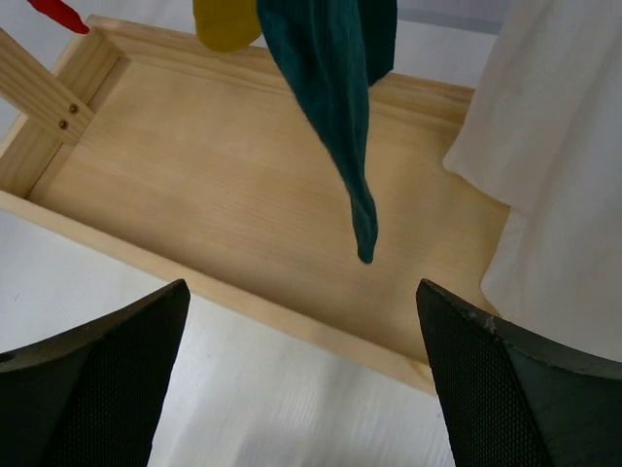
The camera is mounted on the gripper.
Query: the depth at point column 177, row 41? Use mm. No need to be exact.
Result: approx. 392 mm
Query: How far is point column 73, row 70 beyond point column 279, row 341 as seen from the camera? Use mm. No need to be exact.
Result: approx. 95 mm
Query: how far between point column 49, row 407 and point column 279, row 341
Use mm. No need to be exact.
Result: approx. 254 mm
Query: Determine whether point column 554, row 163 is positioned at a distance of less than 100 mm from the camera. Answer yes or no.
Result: no
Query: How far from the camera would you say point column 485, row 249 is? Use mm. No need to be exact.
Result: approx. 310 mm
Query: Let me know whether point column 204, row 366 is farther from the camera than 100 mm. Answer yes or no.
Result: yes
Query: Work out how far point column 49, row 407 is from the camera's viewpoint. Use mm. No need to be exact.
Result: approx. 71 mm
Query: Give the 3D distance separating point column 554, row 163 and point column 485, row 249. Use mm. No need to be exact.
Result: approx. 122 mm
